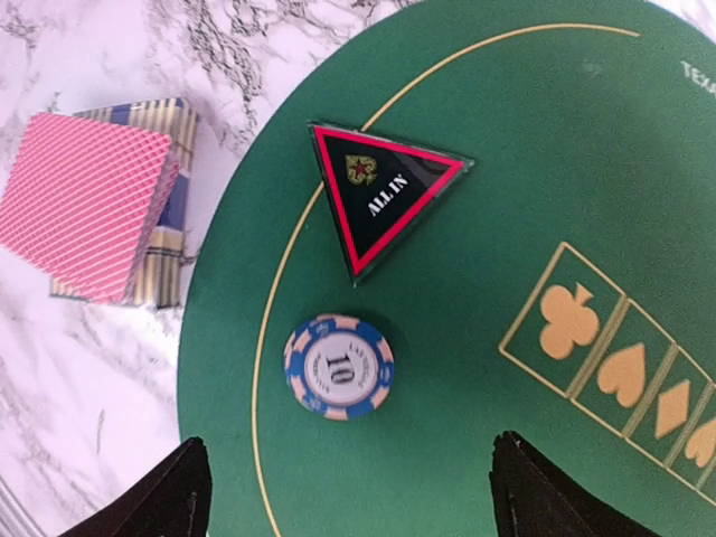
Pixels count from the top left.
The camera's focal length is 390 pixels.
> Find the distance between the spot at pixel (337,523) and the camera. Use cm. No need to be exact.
Approx. 15 cm
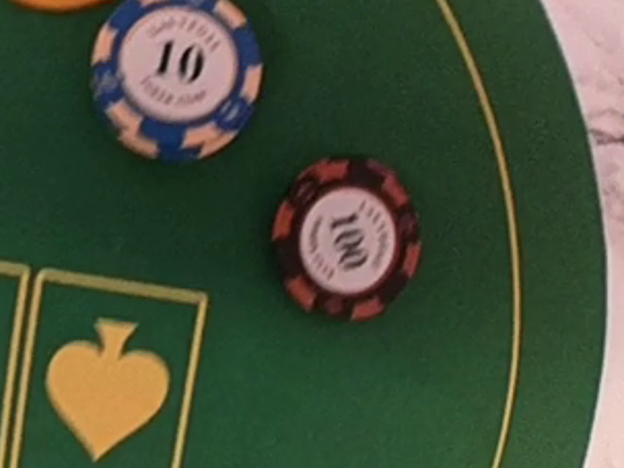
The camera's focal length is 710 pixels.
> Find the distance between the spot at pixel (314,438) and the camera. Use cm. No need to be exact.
Approx. 19 cm
